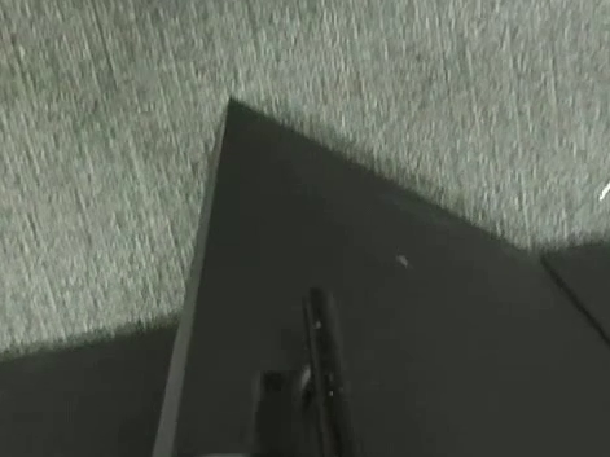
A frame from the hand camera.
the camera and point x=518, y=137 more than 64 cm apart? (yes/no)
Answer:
Yes.
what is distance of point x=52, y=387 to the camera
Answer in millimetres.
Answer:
It's roughly 819 mm from the lens.
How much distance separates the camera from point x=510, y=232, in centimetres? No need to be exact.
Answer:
Close to 94 cm.
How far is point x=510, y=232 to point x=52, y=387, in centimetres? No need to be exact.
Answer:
It comes to 46 cm.
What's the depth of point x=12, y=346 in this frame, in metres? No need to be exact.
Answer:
Point x=12, y=346 sits about 0.99 m away.
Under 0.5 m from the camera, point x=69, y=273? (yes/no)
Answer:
No.
